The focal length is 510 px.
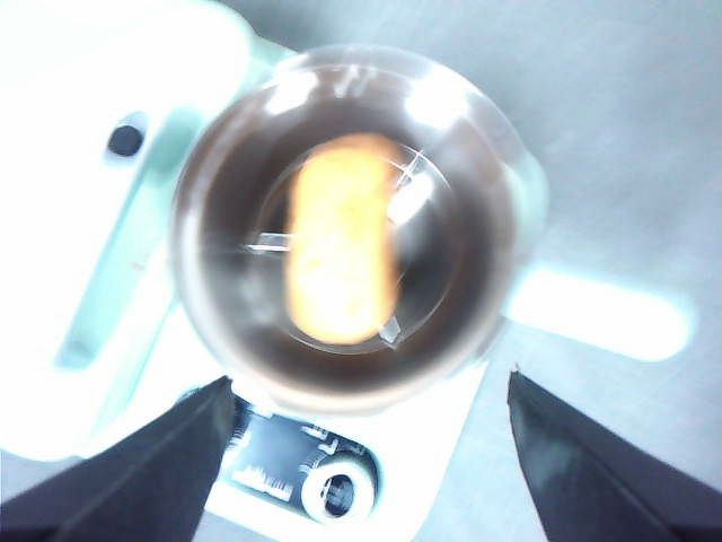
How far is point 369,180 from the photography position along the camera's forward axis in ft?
0.76

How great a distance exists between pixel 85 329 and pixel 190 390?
0.07 meters

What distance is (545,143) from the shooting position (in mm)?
369

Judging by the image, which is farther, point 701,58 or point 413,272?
point 701,58

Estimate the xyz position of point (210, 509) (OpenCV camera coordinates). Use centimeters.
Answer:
(-9.4, 14.2, 30.1)

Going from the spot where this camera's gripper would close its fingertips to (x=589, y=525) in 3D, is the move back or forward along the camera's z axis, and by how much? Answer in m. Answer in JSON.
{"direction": "back", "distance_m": 0.037}

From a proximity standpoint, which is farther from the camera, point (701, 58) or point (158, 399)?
point (701, 58)

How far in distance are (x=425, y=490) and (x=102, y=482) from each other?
266 mm

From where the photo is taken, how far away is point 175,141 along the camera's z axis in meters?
0.25

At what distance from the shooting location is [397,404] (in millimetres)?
221

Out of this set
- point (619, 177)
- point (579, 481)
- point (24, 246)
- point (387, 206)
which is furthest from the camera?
point (619, 177)

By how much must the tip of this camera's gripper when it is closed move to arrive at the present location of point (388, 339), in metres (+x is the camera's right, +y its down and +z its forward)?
(0.008, 0.003, 0.117)

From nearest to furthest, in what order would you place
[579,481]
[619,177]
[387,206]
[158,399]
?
[579,481], [387,206], [158,399], [619,177]

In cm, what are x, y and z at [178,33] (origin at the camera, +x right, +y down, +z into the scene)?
(-10.3, -12.7, 27.6)

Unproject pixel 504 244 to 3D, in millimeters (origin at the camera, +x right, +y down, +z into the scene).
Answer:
(58, -11, 221)

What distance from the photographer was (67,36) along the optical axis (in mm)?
279

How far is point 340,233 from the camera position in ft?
0.75

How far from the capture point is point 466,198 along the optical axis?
8.99 inches

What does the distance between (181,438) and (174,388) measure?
0.23 meters

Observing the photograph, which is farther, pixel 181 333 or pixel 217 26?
pixel 181 333

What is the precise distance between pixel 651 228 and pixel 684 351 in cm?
9.0

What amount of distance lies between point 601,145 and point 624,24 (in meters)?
0.09

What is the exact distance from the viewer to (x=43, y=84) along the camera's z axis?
0.28 m

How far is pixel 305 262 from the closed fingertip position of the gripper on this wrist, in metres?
0.12

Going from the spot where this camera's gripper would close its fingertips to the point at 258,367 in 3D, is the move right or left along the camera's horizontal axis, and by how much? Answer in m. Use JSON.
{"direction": "left", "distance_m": 0.051}

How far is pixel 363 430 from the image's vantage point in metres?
0.30

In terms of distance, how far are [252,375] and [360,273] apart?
6.5 centimetres
